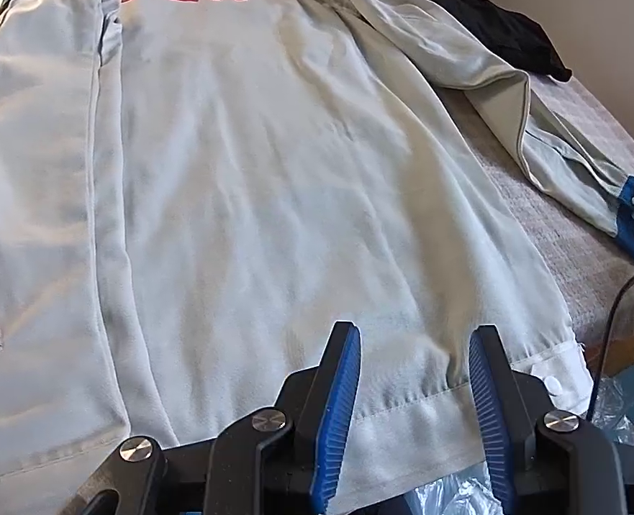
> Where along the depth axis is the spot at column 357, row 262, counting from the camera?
0.269m
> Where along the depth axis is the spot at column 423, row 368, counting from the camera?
0.232m
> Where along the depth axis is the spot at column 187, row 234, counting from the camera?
0.257m
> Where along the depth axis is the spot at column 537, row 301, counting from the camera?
0.268m
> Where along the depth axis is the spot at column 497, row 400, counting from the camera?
0.082m
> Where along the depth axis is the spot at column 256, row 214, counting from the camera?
0.278m
